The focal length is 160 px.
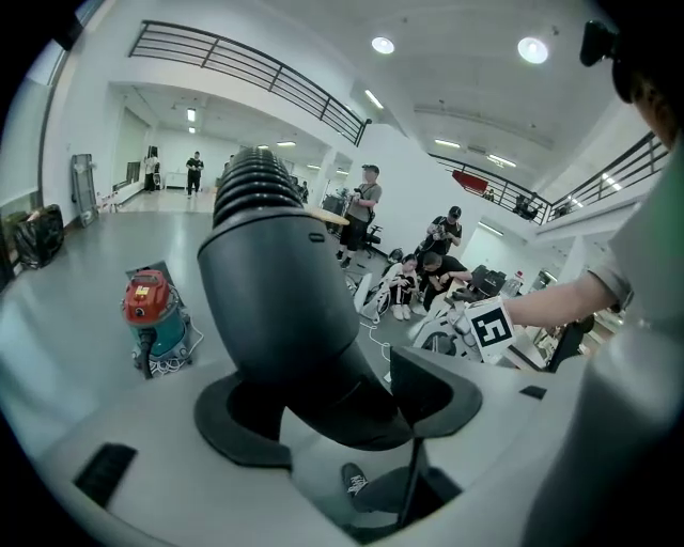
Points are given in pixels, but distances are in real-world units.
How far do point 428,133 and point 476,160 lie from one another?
2636 mm

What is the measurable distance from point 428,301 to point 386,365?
151.2cm

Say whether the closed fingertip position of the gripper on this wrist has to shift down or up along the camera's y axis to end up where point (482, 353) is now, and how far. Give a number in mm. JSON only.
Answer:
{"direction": "down", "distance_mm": 79}

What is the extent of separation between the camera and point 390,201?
4.030 m

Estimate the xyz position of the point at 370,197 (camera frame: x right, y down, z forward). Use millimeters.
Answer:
(408, -1045, 2207)

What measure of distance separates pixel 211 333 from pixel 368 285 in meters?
1.386

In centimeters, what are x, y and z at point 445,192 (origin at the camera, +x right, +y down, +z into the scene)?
(243.5, -180.9, 324.0)

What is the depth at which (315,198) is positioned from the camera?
181.77 inches

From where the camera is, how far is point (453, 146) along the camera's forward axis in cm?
578.2

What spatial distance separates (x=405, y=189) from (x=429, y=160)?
0.958 metres

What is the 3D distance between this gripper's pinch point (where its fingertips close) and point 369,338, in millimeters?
1465

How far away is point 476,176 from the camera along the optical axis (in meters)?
3.890

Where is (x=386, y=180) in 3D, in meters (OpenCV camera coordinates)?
(1.215, -2.454, 4.034)

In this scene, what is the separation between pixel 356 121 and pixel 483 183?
14.781 feet

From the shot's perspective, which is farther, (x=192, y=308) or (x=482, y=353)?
(x=192, y=308)

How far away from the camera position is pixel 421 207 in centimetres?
361.1

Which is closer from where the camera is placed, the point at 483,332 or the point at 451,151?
the point at 483,332

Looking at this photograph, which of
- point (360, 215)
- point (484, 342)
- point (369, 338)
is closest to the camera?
point (484, 342)

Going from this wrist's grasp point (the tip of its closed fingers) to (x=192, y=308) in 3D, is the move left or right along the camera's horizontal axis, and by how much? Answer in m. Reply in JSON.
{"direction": "left", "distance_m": 1.150}

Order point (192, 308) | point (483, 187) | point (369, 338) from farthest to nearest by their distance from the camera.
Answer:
point (483, 187), point (369, 338), point (192, 308)

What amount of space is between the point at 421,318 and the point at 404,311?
0.364 m

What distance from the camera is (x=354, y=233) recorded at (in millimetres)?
2475

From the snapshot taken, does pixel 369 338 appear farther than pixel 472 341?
Yes

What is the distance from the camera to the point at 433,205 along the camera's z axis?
11.318 feet

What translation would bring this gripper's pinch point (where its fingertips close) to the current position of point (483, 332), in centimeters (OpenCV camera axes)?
(20.8, 4.4, 8.1)

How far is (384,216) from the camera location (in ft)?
13.722

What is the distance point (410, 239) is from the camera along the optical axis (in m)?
3.867
